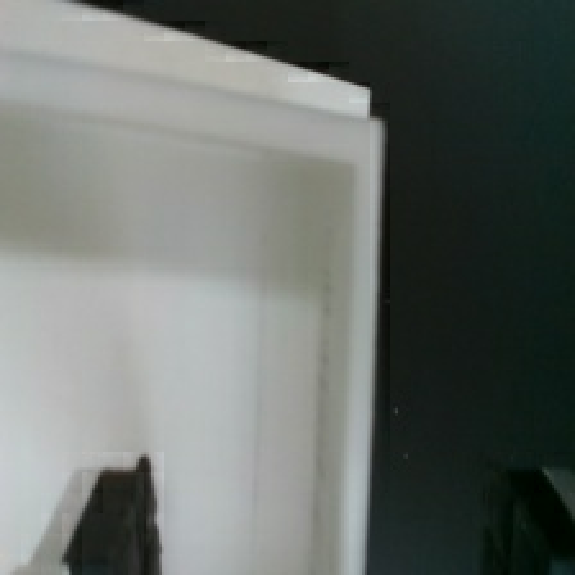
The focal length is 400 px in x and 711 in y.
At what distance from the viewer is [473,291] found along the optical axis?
0.642ft

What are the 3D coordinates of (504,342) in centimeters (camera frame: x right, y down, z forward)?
(10.4, 1.6, 20.0)

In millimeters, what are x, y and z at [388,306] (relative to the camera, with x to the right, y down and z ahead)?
(46, 6, 191)

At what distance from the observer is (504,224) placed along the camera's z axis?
196 mm

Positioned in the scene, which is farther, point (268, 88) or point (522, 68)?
point (522, 68)

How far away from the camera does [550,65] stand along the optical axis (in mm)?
194

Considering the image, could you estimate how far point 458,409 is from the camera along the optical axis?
0.652ft

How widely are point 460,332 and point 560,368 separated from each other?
56mm

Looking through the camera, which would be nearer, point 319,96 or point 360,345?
point 319,96

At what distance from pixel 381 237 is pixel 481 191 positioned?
5.0 centimetres

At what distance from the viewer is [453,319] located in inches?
7.69

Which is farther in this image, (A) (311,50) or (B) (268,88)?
(A) (311,50)

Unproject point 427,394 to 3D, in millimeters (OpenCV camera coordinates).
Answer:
(66, 30, 196)

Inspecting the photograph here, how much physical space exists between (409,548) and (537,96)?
0.137 metres

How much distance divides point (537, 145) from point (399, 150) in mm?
69

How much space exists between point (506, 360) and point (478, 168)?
5.6cm

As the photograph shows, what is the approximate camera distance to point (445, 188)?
7.51 inches

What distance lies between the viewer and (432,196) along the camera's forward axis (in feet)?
0.624

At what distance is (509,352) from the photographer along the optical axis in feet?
0.657

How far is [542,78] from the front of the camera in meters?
0.193

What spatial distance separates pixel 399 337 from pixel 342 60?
3.02 inches
